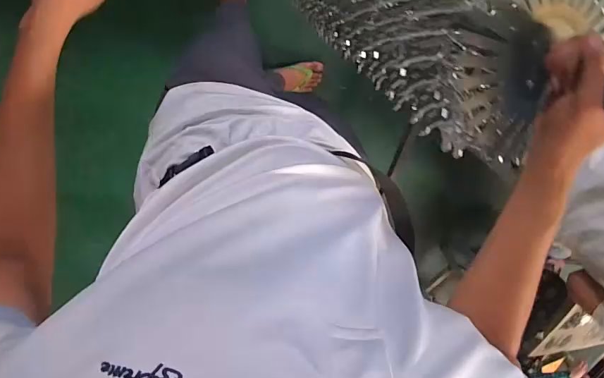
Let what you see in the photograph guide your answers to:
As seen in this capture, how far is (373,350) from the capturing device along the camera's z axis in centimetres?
21.0

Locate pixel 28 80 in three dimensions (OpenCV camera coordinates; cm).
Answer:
(-23.7, -8.1, 31.2)

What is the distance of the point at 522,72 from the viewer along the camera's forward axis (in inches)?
13.71

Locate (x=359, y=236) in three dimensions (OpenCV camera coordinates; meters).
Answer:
(0.041, 0.035, 0.309)

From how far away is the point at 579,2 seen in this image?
0.310 m

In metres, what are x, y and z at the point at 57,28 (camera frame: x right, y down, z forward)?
(-0.226, -0.135, 0.331)

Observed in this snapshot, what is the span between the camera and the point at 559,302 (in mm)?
1403

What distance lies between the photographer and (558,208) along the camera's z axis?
13.23 inches

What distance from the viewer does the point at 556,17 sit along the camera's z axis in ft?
1.039

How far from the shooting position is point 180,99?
1.568 ft

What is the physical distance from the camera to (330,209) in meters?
0.331

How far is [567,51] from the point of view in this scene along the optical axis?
0.939 feet
